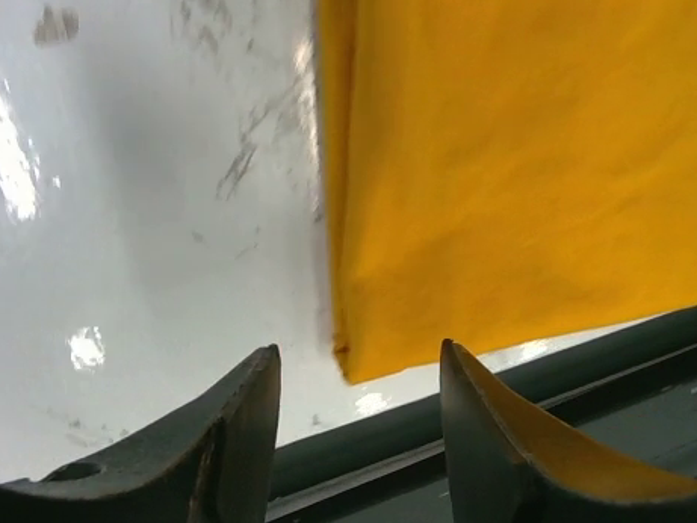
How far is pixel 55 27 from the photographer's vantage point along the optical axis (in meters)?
0.14

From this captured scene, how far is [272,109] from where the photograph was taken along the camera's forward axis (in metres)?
0.17

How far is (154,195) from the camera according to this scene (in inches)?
6.45

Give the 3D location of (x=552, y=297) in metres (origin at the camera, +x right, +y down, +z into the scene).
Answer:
(0.073, 0.013, 0.209)

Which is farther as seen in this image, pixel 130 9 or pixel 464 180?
pixel 464 180

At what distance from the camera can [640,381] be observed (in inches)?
10.23

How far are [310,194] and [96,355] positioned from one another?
0.08 m

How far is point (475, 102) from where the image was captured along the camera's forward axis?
17.5 cm

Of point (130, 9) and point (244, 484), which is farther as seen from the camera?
point (130, 9)

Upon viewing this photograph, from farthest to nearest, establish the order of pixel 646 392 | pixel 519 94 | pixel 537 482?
1. pixel 646 392
2. pixel 519 94
3. pixel 537 482

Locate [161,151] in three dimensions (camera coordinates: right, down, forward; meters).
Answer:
(-0.050, -0.029, 0.161)

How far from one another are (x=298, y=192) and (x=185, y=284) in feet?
0.14

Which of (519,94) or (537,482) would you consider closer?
(537,482)

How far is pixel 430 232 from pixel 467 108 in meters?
0.04

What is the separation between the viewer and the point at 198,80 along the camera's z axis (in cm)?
15.8

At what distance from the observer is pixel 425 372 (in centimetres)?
21.4

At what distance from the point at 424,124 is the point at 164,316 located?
9.5 centimetres

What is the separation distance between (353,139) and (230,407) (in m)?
0.09

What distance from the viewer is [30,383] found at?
0.554ft

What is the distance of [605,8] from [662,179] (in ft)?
0.21

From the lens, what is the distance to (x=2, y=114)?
146 millimetres

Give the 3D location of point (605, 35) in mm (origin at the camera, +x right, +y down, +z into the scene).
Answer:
(79, -70, 183)

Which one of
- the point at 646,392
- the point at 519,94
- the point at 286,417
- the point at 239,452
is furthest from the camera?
the point at 646,392
